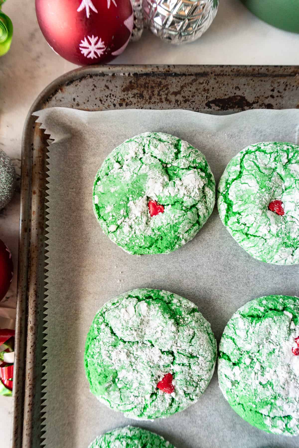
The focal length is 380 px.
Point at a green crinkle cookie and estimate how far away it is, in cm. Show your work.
Pixel: (149, 354)
Opposite edges: (87, 377), (210, 329)
Size in pixels = sqrt((210 - 87)^2 + (377 - 329)^2) = 132 px
True size ≈ 7.5 cm
Distance = focal length * true size / size in pixels = 380 * 7.5 / 132 = 21.6 cm
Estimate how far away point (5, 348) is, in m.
0.231
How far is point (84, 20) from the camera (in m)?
0.201
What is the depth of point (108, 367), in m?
0.215
